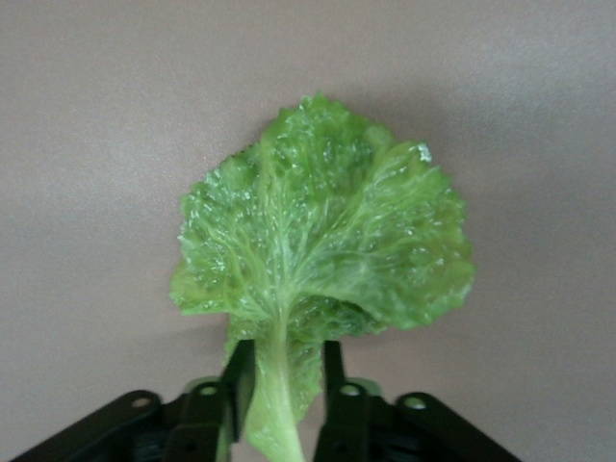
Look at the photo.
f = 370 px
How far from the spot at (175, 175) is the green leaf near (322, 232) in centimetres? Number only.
7
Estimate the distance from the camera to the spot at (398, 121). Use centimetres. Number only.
16
